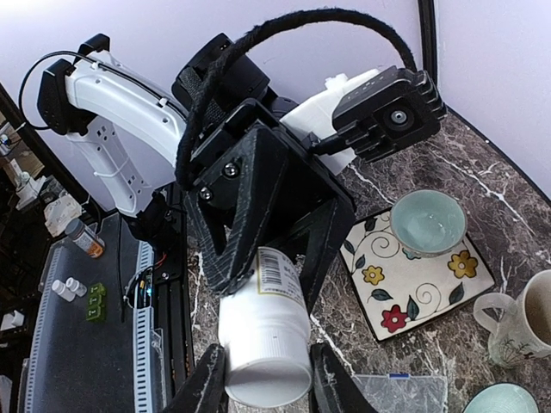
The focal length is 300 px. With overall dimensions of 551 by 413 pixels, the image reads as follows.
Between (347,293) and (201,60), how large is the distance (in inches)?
14.92

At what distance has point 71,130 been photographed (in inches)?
12.89

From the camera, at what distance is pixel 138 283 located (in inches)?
22.36

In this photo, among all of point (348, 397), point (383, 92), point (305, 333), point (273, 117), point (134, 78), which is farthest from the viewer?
point (134, 78)

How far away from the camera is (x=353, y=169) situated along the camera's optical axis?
60.1 centimetres

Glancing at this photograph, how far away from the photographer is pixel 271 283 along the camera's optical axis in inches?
4.07

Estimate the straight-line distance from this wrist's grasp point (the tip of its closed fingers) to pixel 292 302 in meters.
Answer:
0.021

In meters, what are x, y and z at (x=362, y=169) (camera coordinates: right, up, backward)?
(0.199, 0.077, -0.589)

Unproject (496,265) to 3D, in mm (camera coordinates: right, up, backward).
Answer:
(365, -93, -367)

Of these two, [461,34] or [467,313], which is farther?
[461,34]

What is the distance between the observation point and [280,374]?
79mm

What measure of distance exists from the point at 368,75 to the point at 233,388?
15.1cm

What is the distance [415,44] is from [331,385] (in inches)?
32.21

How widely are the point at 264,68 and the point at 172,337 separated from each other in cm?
58.1

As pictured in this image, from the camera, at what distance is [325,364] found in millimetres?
77

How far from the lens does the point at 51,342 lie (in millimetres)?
526

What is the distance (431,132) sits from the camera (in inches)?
4.92

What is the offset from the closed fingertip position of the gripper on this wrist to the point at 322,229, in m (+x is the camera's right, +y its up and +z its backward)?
(0.028, 0.040, -0.058)

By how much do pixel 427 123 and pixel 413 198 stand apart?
0.341 m

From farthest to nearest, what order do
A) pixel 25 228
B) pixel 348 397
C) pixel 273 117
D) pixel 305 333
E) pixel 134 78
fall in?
pixel 25 228 > pixel 134 78 > pixel 273 117 > pixel 305 333 > pixel 348 397

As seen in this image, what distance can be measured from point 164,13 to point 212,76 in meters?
0.531

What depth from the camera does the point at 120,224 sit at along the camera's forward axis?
722mm

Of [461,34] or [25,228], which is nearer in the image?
[461,34]

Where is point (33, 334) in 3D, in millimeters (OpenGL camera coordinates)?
(-616, -335, -556)

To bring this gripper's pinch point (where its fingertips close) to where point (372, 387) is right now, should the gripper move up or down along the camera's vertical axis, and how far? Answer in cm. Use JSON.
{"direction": "down", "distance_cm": 19.0}

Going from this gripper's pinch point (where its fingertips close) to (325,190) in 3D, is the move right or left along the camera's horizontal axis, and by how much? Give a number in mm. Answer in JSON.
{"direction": "right", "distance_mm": 32}
